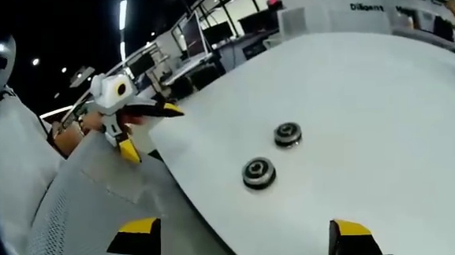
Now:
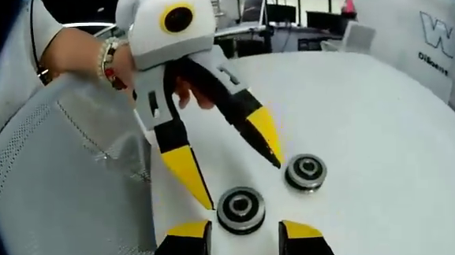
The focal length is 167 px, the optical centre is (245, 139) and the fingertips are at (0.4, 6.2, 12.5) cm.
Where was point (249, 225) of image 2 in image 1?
[267, 175]
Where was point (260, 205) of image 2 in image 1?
[268, 163]
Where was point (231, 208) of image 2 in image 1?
[251, 172]
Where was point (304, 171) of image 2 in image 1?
[285, 132]
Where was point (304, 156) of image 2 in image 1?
[281, 125]
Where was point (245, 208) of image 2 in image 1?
[260, 169]
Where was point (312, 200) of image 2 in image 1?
[300, 148]
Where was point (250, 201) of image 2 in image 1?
[261, 163]
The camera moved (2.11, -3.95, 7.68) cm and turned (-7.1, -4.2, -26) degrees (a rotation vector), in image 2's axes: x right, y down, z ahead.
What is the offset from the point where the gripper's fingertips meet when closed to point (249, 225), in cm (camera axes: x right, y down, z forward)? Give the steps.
Match in image 1: (267, 175)
Lens distortion: too large to triangulate
Depth ≈ 12.2 cm
Right of the camera ≈ 0.4 cm
Down from the camera ≈ 7.0 cm
Offset = (right, down, depth) - fingertips = (0.4, 7.0, 12.2) - (0.4, 6.2, 12.5) = (0.0, 0.8, -0.3) cm
Between the fingers? yes
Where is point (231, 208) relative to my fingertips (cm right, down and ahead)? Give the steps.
Match in image 1: (251, 172)
Lens distortion: too large to triangulate
Depth ≈ 13.1 cm
Right of the camera ≈ -1.1 cm
Down from the camera ≈ 5.8 cm
Offset = (right, down, depth) - fingertips = (-1.1, 5.8, 13.1) - (0.4, 6.2, 12.5) = (-1.5, -0.4, 0.6) cm
Between the fingers? maybe
